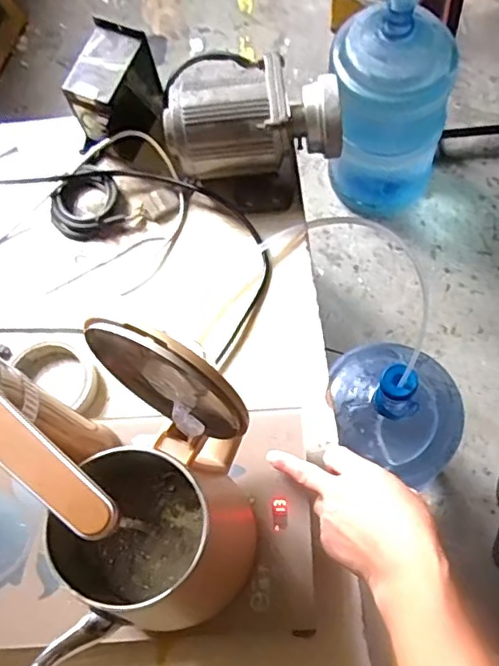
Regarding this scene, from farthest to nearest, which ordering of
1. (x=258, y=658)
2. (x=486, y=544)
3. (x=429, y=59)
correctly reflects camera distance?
1. (x=429, y=59)
2. (x=486, y=544)
3. (x=258, y=658)

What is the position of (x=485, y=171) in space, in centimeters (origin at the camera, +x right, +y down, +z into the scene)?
(63.4, -40.6, 151.9)

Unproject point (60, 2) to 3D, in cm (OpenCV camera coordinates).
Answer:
(-50.0, -87.1, 185.9)

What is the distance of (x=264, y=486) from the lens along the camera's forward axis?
483 millimetres

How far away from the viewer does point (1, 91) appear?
1728 mm

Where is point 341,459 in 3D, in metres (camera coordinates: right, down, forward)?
(0.077, 0.106, 0.433)

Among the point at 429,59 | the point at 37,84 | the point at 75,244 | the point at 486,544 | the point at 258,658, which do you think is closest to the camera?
the point at 258,658

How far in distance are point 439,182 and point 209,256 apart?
42.17 inches

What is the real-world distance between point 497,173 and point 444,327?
18.53 inches

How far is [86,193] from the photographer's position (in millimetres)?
691

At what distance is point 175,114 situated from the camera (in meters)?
0.605

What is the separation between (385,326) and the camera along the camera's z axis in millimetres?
1371

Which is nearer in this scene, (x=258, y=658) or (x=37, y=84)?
(x=258, y=658)

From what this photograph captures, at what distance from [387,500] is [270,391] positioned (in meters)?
0.217

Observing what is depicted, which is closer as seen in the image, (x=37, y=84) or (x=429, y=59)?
(x=429, y=59)

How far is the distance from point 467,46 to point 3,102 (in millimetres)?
1270

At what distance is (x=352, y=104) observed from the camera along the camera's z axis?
1.277 m

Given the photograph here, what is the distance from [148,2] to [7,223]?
141.4 centimetres

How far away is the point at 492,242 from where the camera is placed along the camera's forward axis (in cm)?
142.4

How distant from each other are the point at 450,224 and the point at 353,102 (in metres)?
0.403

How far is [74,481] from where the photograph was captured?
304mm

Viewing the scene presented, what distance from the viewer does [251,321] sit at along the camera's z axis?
61.4 centimetres

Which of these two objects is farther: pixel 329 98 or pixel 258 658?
pixel 329 98
